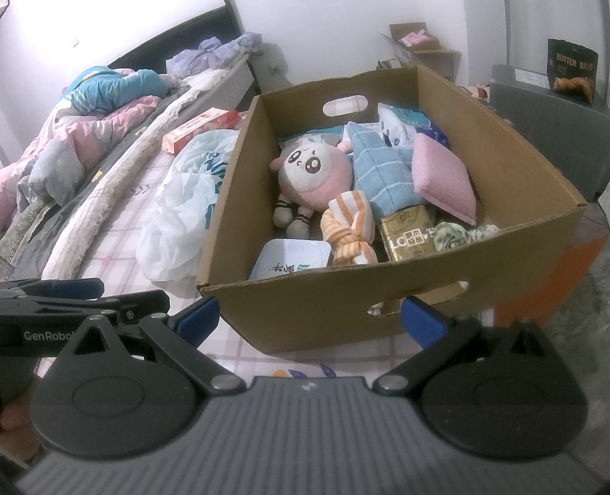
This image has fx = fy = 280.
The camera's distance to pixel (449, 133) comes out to 32.0 centimetres.
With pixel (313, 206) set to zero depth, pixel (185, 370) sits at -27.7 centimetres.
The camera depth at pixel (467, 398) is 4.4 centimetres.
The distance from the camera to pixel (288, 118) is 42.6 centimetres.
